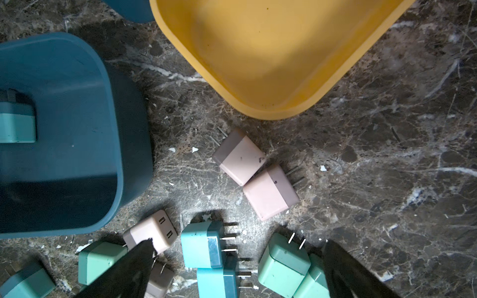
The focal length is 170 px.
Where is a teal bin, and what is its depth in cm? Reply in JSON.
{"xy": [72, 176], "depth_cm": 21.9}
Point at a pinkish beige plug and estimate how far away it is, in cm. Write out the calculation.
Location: (269, 191)
Edge pixels: (250, 204), (289, 181)
Size in the image = sqrt((289 - 250)^2 + (204 - 181)^2) = 45 px
Physical size ≈ 4.5 cm
Depth = focal length * physical size / size in the image = 170 * 4.5 / 45 = 17.0 cm
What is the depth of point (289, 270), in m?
0.17
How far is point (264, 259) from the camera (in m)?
0.18
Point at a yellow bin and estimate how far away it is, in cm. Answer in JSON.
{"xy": [272, 52], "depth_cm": 18.3}
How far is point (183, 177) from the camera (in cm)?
20.6
